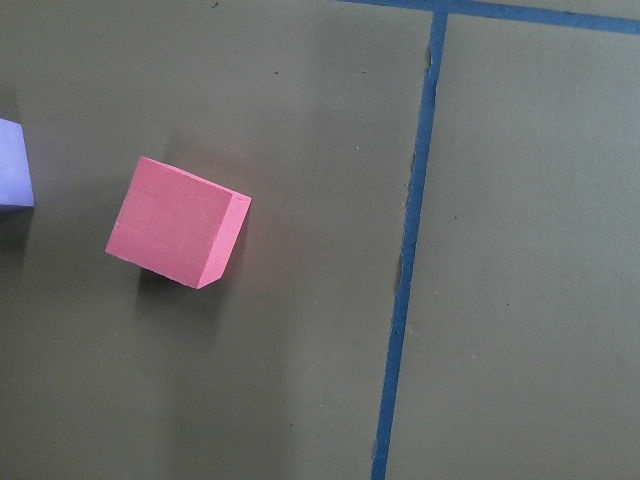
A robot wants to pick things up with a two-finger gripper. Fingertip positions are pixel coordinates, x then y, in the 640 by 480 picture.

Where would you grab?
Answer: [[178, 287], [188, 158]]

